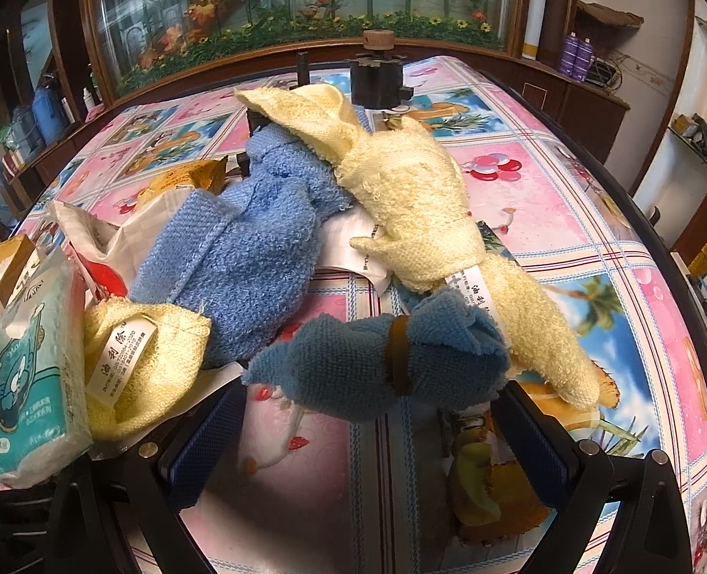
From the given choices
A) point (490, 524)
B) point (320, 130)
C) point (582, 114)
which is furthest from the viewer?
point (582, 114)

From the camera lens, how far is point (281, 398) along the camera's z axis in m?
0.113

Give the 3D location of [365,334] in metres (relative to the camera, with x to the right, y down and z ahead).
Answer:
(0.004, 0.014, 0.088)

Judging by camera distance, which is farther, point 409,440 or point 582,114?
point 582,114

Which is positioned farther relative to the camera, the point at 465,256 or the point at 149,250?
the point at 465,256

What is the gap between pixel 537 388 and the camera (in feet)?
0.347

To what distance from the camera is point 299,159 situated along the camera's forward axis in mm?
127

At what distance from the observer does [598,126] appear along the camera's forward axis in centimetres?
86.3

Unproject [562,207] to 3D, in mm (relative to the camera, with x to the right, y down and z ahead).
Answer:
(139, -55, 162)

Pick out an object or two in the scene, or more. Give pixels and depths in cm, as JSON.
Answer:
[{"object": "banded dark blue towel roll", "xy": [383, 357], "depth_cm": 8.4}, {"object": "pale yellow towel", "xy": [431, 206], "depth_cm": 10.6}, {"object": "table", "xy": [578, 216], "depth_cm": 15.4}]

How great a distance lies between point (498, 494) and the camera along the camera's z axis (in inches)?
3.27

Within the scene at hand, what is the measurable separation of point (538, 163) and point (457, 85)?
0.196m

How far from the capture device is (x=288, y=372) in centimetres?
8.4

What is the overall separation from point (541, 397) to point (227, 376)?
0.127 m

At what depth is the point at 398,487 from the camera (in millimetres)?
90

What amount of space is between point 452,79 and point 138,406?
0.451 m

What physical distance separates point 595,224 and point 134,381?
0.828 ft

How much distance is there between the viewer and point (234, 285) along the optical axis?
9.8 cm
